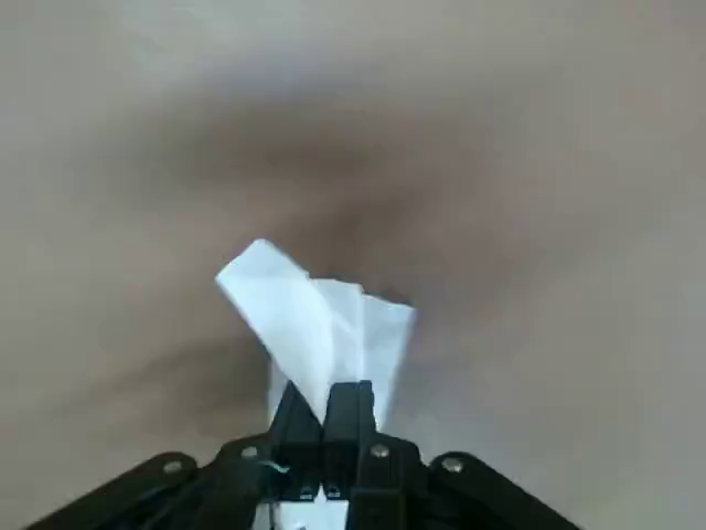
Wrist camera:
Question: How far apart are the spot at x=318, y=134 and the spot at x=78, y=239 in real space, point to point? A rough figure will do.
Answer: They're about 0.09 meters apart.

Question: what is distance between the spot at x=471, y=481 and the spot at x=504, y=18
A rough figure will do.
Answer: My estimate is 0.13 meters.

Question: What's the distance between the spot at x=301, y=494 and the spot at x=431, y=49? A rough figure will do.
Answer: About 0.13 meters, straight-line.

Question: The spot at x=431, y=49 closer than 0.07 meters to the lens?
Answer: No.

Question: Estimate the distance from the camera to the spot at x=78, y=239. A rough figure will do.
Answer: Around 0.14 meters.

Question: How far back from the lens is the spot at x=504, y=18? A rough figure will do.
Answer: Roughly 0.13 meters from the viewpoint.

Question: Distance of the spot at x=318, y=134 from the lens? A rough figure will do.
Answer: Roughly 0.13 meters from the viewpoint.

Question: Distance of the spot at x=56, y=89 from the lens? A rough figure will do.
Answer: 0.12 meters, roughly.

